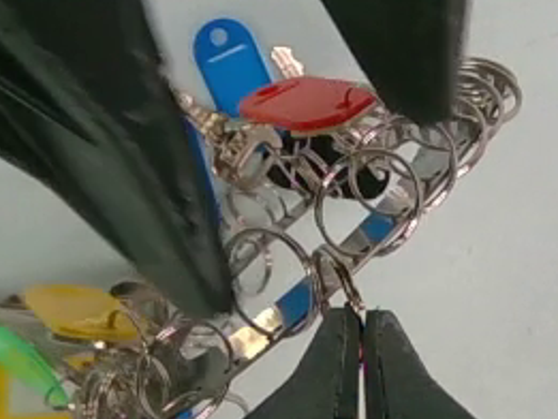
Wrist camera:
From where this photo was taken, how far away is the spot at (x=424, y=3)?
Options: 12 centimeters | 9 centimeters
12 centimeters
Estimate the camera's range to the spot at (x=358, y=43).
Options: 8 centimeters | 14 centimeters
14 centimeters
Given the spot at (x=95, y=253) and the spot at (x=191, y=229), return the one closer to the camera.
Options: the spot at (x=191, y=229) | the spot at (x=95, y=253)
the spot at (x=191, y=229)
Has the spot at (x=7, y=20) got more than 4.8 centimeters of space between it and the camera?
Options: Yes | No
Yes
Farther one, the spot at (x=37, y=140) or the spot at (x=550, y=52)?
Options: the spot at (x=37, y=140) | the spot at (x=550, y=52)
the spot at (x=550, y=52)
